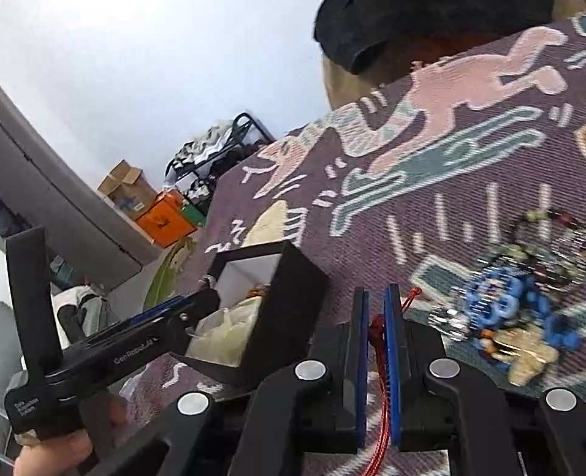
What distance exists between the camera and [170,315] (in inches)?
9.46

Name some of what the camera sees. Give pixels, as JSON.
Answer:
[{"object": "red cord bracelet", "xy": [380, 411]}]

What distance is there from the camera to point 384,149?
1.365 feet

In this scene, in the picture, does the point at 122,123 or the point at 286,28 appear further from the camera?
the point at 122,123

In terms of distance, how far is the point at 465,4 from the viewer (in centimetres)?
49.1

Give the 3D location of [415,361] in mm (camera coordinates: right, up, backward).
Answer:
(28, -31, -85)

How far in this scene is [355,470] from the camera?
211 millimetres

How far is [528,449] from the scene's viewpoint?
2.32 inches

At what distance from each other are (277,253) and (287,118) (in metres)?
1.772

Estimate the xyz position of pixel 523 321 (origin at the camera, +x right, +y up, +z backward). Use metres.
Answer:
(0.134, -0.054, -0.191)

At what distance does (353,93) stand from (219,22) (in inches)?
53.29

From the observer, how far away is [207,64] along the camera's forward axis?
5.932ft

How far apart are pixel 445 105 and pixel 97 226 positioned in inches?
115.77

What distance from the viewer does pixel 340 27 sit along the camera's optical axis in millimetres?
594

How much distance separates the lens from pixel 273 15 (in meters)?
1.548

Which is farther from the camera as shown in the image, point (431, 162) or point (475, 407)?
point (431, 162)

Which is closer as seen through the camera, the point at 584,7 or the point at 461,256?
the point at 461,256

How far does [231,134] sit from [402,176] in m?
1.699
